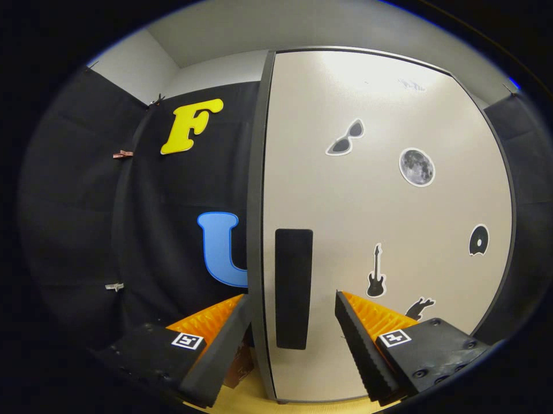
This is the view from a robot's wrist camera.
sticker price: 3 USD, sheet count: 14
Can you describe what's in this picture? A fisheye view past two gripper fingers shows a pale panel with a dark vertical strip and several stickers, next to black fabric with large colourful letters on it.
Is the camera more than 10 inches away from the spot at pixel column 420, row 126? No
distance camera the moon at column 416, row 166
Answer in inches. Digits only. 5.9
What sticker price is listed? The listed sticker price is 3 USD.
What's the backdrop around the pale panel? Black fabric curtains
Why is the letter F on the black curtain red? It isn't red, it's yellow.
Which is further off, the spot at pixel column 201, row 168 or the guitar at column 375, row 271? spot at pixel column 201, row 168
